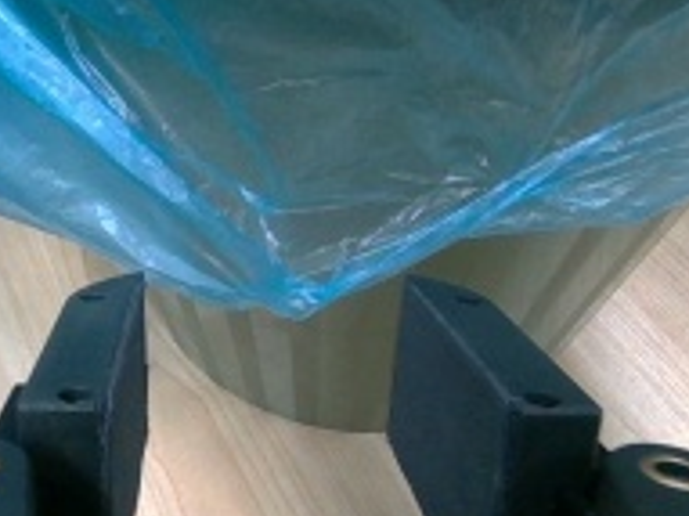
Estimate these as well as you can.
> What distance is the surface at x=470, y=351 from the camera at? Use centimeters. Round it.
around 9 cm
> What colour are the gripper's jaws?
The gripper's jaws are black.
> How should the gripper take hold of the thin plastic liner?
Pinch the overhanging edge gently and lift it slowly so the thin plastic doesn't tear.
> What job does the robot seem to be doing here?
Handling a bin's liner bag
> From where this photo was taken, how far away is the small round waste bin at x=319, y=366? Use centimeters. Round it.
around 22 cm
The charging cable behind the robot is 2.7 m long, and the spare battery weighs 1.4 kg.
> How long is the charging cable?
2.7 m
